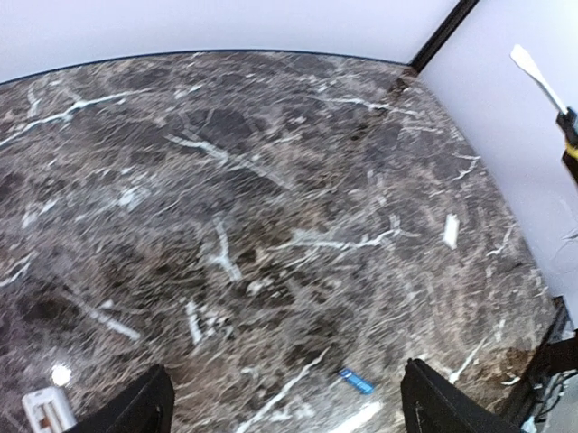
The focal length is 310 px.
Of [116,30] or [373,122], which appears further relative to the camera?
[373,122]

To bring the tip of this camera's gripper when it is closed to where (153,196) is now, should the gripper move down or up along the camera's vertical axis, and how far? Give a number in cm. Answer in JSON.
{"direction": "up", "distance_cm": 7.7}

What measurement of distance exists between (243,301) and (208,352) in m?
0.06

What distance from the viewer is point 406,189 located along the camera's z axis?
1.479 feet

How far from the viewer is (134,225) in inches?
11.25

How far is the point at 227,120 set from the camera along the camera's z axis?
388 millimetres

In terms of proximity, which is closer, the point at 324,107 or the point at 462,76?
the point at 324,107

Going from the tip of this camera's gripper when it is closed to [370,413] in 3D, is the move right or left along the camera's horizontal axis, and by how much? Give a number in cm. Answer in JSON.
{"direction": "right", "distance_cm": 9.2}

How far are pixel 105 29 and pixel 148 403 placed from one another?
1.576ft

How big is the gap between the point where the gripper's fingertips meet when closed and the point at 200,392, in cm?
19.2

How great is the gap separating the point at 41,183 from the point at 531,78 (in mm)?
904

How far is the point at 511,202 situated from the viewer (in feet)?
2.00

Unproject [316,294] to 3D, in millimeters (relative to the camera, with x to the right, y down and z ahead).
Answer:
(37, 82, 321)

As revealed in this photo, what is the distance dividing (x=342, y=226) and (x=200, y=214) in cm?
16.9

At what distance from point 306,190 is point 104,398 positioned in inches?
12.44

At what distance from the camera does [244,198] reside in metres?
0.34

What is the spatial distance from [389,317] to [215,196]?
0.24 metres

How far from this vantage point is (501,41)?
0.53m

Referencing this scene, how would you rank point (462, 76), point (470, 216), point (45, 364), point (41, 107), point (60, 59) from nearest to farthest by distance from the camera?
point (45, 364) < point (41, 107) < point (60, 59) < point (470, 216) < point (462, 76)

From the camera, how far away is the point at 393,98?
22.51 inches

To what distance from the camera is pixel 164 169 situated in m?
0.33

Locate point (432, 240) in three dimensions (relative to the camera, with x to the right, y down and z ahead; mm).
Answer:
(223, 34, 422)

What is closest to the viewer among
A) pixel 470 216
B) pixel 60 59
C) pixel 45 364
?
pixel 45 364

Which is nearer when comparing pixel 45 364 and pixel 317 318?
pixel 45 364

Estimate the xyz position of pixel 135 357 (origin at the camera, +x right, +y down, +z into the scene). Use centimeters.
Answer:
(-12.8, 12.3, 23.2)

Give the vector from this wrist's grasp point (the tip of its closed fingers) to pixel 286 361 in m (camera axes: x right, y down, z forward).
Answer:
(0.002, 0.085, 0.185)

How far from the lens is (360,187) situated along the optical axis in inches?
16.38
